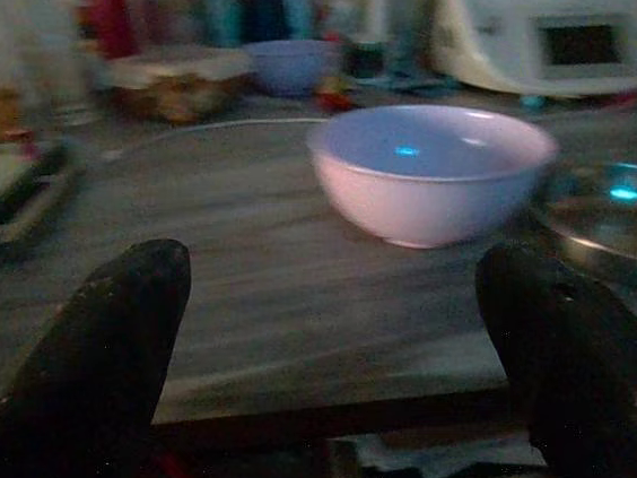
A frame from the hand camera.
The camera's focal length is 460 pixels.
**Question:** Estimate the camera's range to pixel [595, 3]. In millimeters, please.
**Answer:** roughly 547mm

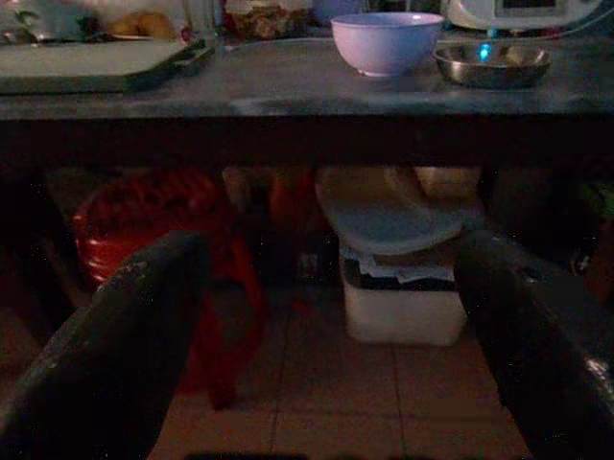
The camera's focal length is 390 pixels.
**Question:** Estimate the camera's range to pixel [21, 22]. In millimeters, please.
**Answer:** roughly 660mm

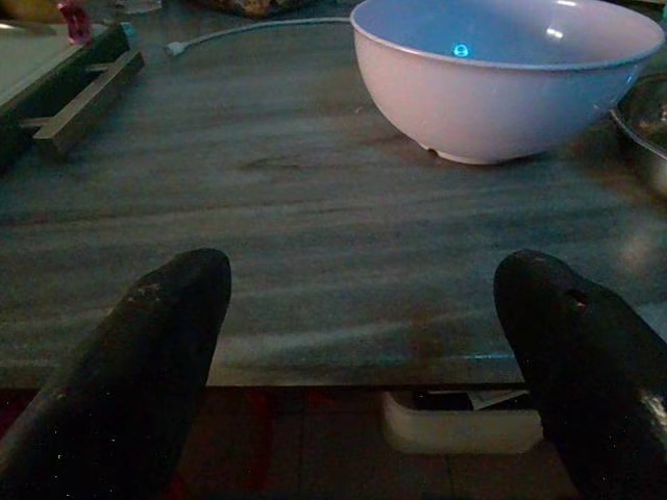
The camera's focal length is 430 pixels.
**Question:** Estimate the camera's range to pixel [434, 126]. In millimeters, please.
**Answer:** roughly 193mm

